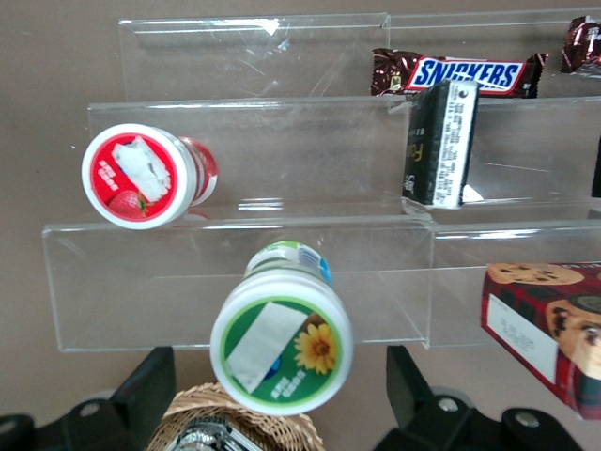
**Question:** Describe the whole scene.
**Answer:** Clear plastic tiered shelves hold a few packaged snacks, including a Snickers bar, a dark box, a red box with cookies pictured on it and two white-lidded containers. A small woven basket with a shiny packaged item in it sits at the bottom, between two black gripper fingers.

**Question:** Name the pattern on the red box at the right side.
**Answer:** Dark plaid (tartan) pattern

**Question:** What's farther from the viewpoint: the green gum seen at column 282, row 339 or the spot at pixel column 35, row 142?
**Answer:** the spot at pixel column 35, row 142

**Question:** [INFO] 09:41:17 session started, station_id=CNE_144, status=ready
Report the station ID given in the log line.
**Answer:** The station ID is CNE_144.

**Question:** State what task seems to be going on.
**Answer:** Moving packaged snacks between the shelves and basket

